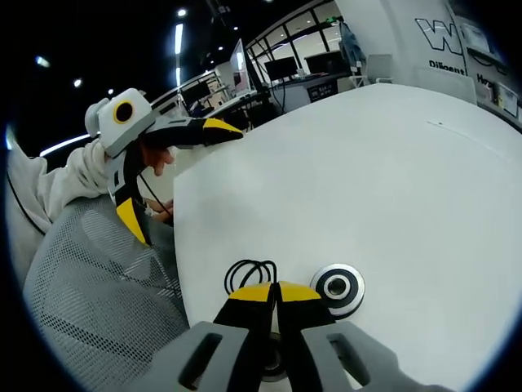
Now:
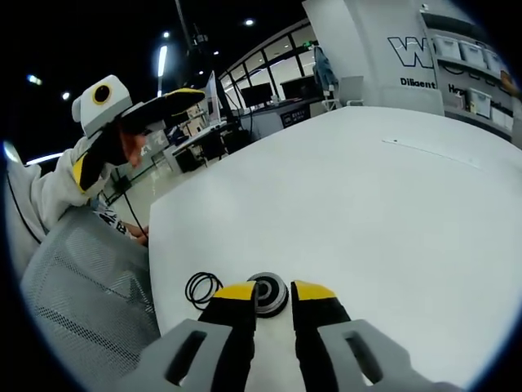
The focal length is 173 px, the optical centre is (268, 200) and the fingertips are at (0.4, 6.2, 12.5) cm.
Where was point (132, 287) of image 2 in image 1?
[153, 267]
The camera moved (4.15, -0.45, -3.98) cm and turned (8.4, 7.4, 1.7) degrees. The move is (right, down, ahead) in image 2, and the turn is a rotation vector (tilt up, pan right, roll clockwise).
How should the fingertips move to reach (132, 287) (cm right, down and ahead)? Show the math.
Same point in image 1: (153, 267)
Lens distortion: too large to triangulate
Depth ≈ 18.0 cm
Right of the camera ≈ -21.2 cm
Down from the camera ≈ 13.4 cm
Offset = (right, down, depth) - fingertips = (-21.2, 13.4, 18.0) - (0.4, 6.2, 12.5) = (-21.6, 7.2, 5.5) cm
Would closing now pinch that exact spot? no
